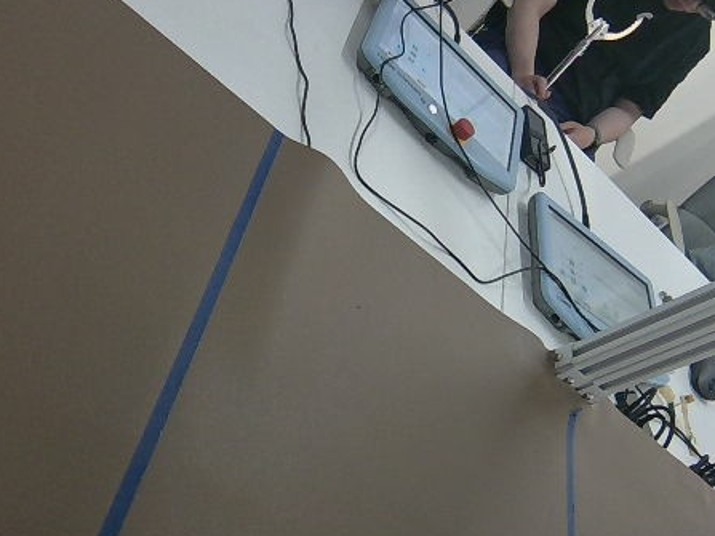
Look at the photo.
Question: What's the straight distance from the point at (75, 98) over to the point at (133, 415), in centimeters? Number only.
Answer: 22.1

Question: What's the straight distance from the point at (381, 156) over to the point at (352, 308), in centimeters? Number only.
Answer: 37.4

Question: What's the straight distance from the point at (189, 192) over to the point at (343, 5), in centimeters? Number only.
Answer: 59.2

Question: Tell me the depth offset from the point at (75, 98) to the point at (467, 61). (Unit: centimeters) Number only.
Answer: 64.7

